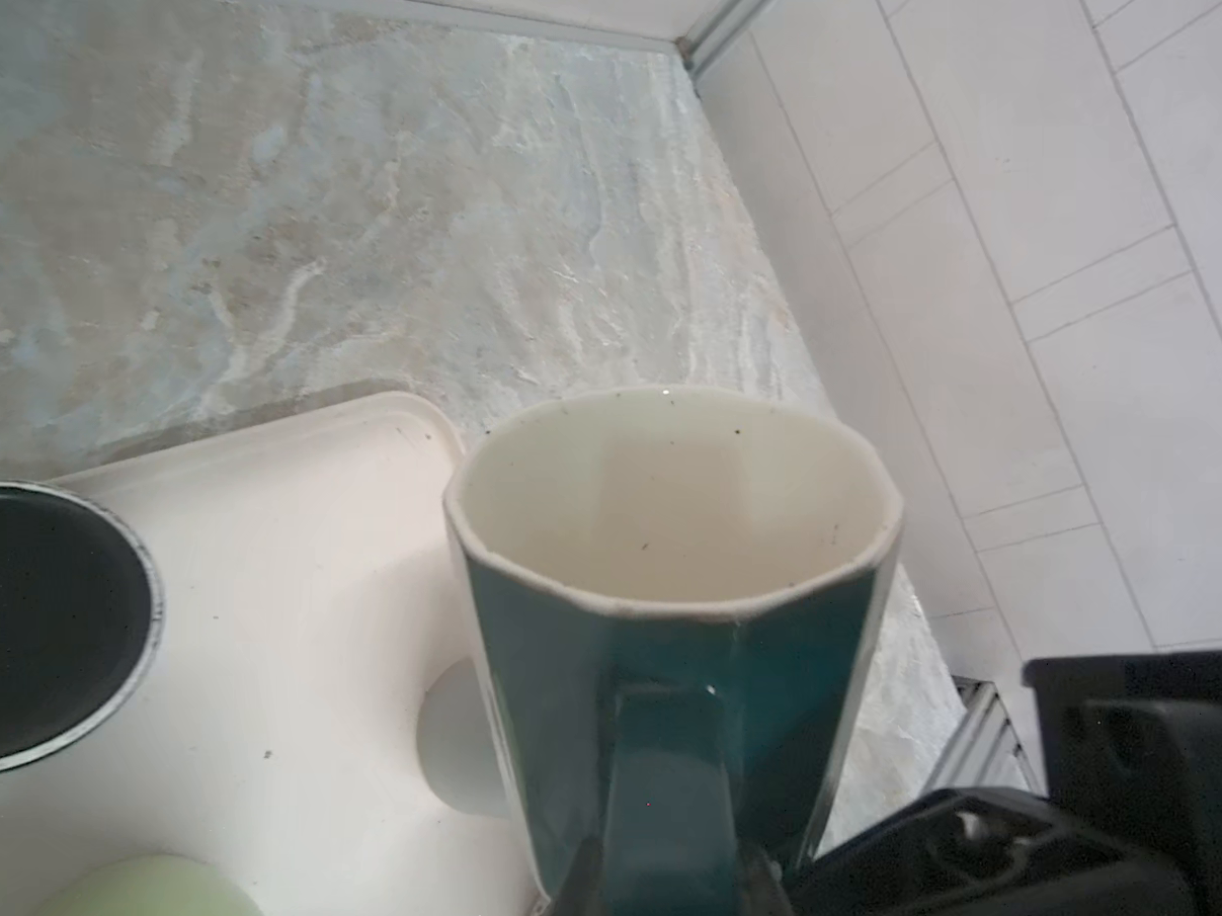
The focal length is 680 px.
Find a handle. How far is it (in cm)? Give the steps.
Pixel: (670, 814)
Opposite edges: (603, 867), (736, 867)
Size in the image = 736 - 603 = 133 px
Physical size ≈ 1.5 cm
Distance from the camera = focal length * physical size / size in the image = 680 * 1.5 / 133 = 7.7 cm
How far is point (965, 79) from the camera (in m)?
0.61
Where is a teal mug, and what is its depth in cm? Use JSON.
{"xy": [643, 675], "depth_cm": 9.8}
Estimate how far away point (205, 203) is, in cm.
36.0
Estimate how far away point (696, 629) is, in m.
0.09
